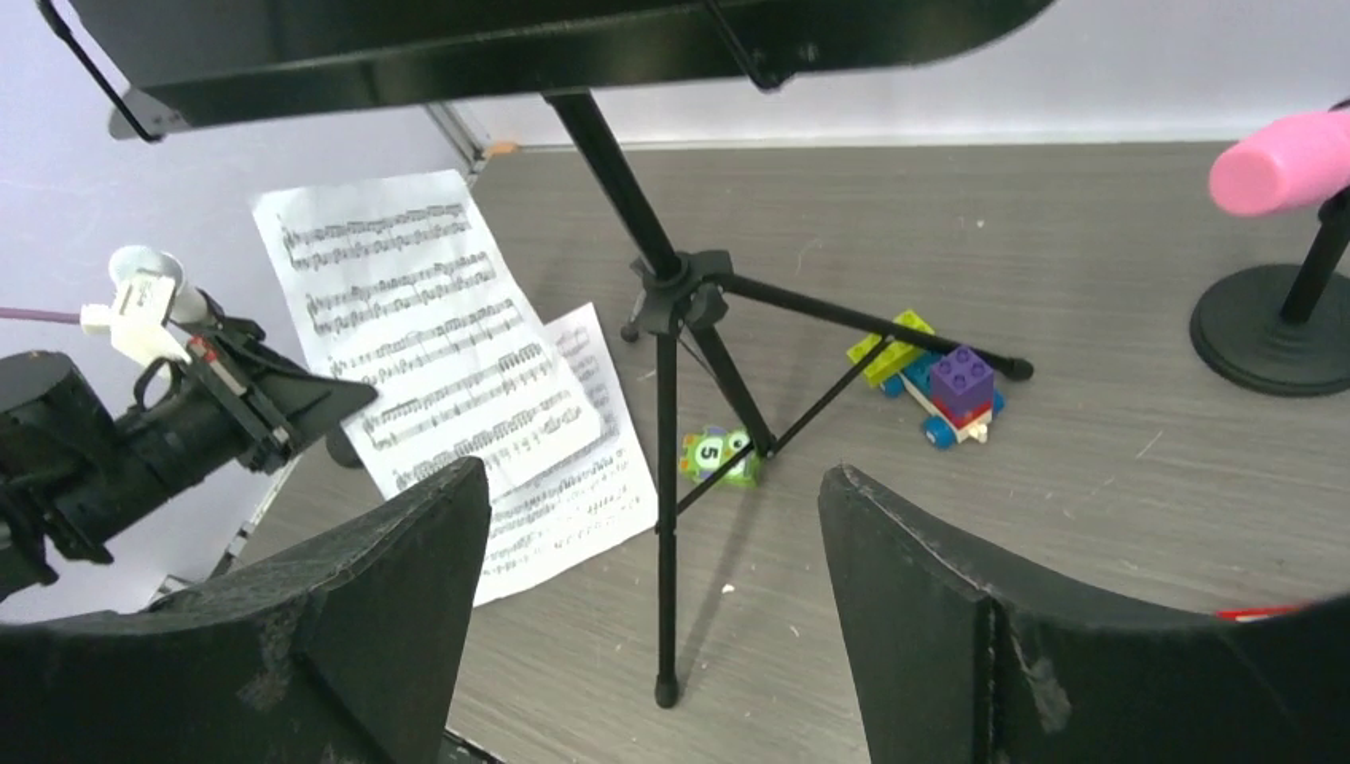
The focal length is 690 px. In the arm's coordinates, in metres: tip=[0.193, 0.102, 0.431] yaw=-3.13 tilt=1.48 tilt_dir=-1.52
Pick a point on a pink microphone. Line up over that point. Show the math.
Pink microphone: pixel (1282, 171)
Spot straight below the gripper: (876, 734)
Offset right in the picture ≈ 0.246 m
Offset up in the picture ≈ 0.194 m
Picture right, in the arm's axes = (cos(yaw), sin(yaw)) = (cos(-3.13), sin(-3.13)) = (-1.000, -0.012)
Picture up, in the arm's axes = (-sin(yaw), cos(yaw)) = (0.012, -1.000)
Move = offset right × picture right + offset up × picture up = 0.246 × (-1.000, -0.012) + 0.194 × (0.012, -1.000) = (-0.244, -0.197) m
Goal = tip + move = (0.193, 0.102) + (-0.244, -0.197) = (-0.051, -0.095) m
Length of the move = √((-0.244)² + (-0.197)²) = 0.314 m
Lined up before the move (within 0.02 m)? 0.314 ≥ 0.02, so no
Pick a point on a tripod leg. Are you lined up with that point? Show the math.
Tripod leg: pixel (667, 460)
Spot straight below the gripper: (876, 734)
Offset right in the picture ≈ -0.091 m
Offset up in the picture ≈ 0.147 m
Picture right, in the arm's axes = (cos(yaw), sin(yaw)) = (cos(-3.13), sin(-3.13)) = (-1.000, -0.012)
Picture up, in the arm's axes = (-sin(yaw), cos(yaw)) = (0.012, -1.000)
Move = offset right × picture right + offset up × picture up = -0.091 × (-1.000, -0.012) + 0.147 × (0.012, -1.000) = (0.093, -0.146) m
Goal = tip + move = (0.193, 0.102) + (0.093, -0.146) = (0.286, -0.044) m
Length of the move = √(0.093² + (-0.146)²) = 0.173 m
Lined up (within 0.02 m)? 0.173 ≥ 0.02, so no
